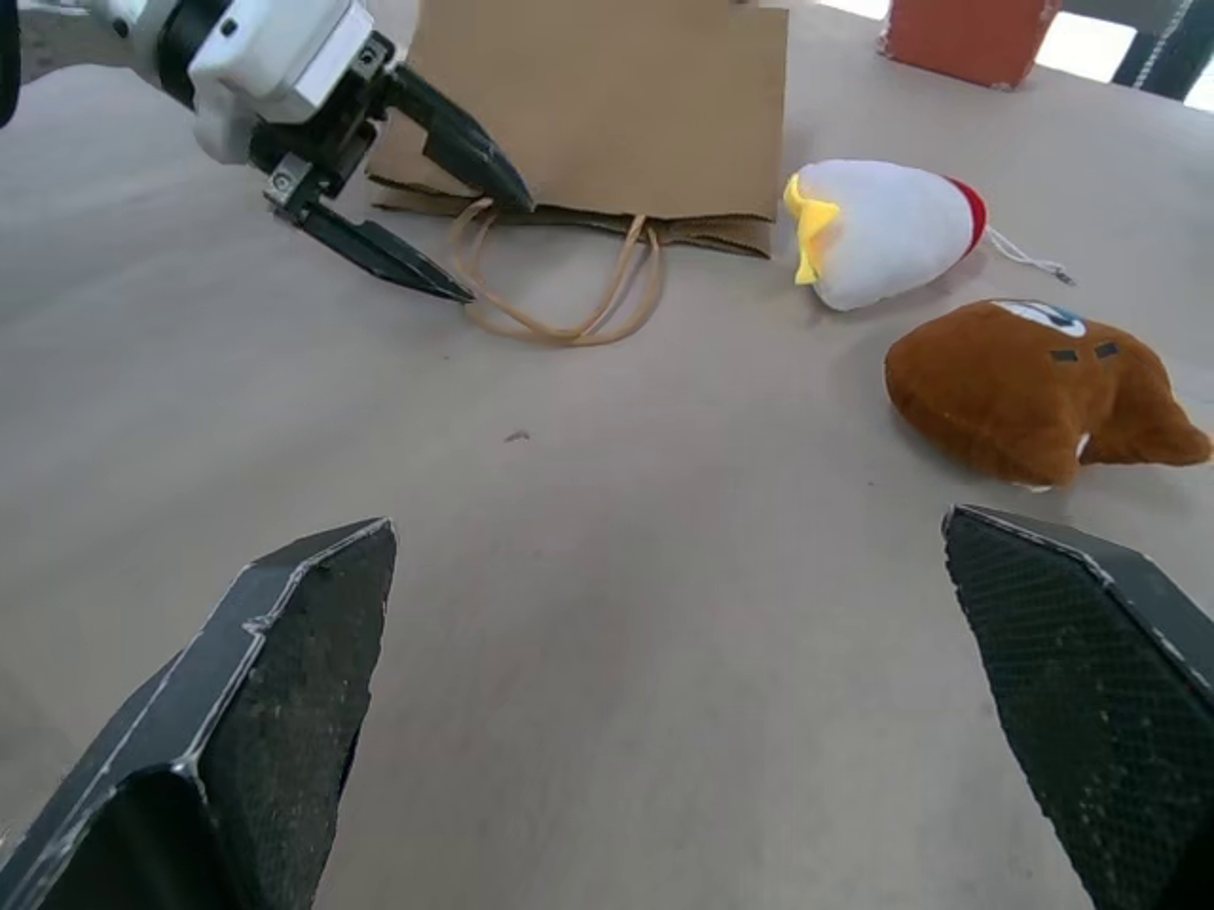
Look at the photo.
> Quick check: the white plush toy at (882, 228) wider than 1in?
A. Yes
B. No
A. Yes
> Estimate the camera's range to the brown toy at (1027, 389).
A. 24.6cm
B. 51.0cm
A. 24.6cm
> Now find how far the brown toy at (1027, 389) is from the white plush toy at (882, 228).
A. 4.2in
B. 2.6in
A. 4.2in
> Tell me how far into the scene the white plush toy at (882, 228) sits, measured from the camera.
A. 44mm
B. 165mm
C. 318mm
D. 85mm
C. 318mm
